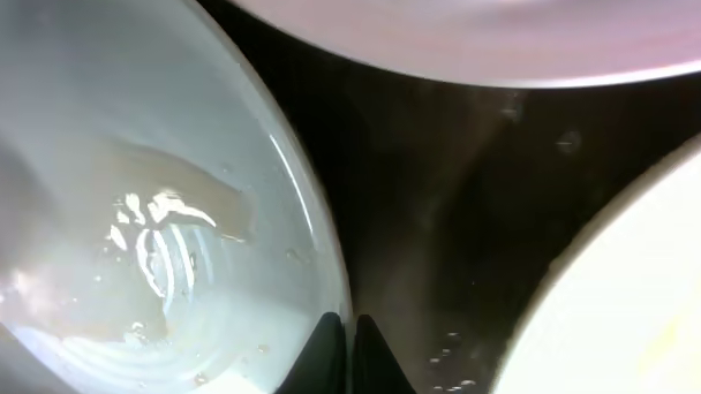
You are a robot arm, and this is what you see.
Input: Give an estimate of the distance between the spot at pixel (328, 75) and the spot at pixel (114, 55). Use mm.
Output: I get 56 mm.
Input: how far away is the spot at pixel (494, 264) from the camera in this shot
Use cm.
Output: Close to 9.3 cm.
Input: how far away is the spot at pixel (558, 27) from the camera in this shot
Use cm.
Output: Maybe 7.1 cm.
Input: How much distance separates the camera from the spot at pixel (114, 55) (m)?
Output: Somewhere near 0.095 m.
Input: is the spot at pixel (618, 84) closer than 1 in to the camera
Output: no
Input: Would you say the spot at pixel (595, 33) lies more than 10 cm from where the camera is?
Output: no
